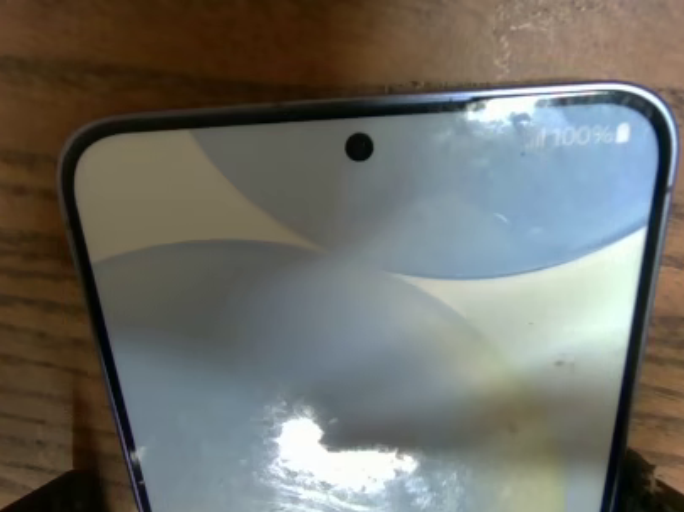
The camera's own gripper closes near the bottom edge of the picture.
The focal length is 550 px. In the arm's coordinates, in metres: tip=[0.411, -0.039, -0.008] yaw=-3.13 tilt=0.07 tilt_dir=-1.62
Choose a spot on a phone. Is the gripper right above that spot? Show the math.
Phone: pixel (367, 262)
Where the gripper would land: (327, 499)
Gap right in the picture ≈ 0.006 m
Gap up in the picture ≈ 0.045 m
Picture right, in the arm's axes = (cos(yaw), sin(yaw)) = (cos(-3.13), sin(-3.13)) = (-1.000, -0.012)
Picture up, in the arm's axes = (-sin(yaw), cos(yaw)) = (0.012, -1.000)
Move = gap right * picture right + gap up * picture up = 0.006 * (-1.000, -0.012) + 0.045 * (0.012, -1.000) = (-0.005, -0.045) m
Goal = tip + move = (0.411, -0.039) + (-0.005, -0.045) = (0.406, -0.084) m
Length of the move = sqrt((-0.005)^2 + (-0.045)^2) = 0.045 m
Lined up (within 0.02 m)? 0.045 >= 0.02, so no
